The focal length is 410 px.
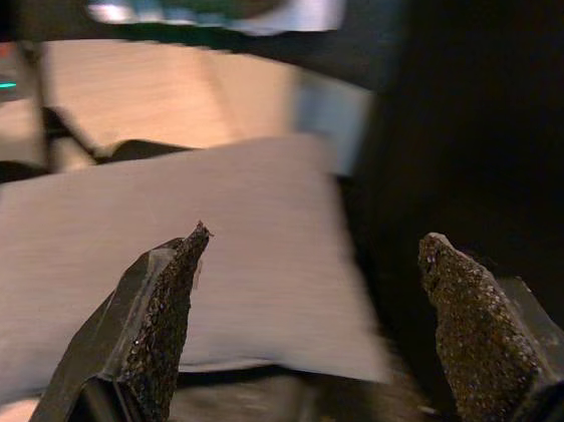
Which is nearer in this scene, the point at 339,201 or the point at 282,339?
the point at 282,339

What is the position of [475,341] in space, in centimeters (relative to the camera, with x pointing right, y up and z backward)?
(4.0, -2.7, -8.5)

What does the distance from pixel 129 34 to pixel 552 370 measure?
0.455 m

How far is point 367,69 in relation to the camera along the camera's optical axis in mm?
395

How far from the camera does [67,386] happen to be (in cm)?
6.6

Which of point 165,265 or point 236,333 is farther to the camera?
point 236,333

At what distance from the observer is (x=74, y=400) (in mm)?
63

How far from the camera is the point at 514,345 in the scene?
0.074 metres

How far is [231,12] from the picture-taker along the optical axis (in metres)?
0.374

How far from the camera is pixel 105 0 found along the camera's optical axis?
0.394 meters

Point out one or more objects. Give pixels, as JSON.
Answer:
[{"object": "pillow", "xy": [172, 232]}]

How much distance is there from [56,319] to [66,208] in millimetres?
116

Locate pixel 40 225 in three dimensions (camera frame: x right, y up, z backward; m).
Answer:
(-0.232, -0.013, -0.387)

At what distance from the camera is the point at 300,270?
357mm

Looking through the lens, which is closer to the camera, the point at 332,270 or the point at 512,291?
the point at 512,291

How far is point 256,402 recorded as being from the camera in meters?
0.382

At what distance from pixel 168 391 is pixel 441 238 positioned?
2.94 inches

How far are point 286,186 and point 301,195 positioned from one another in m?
0.018
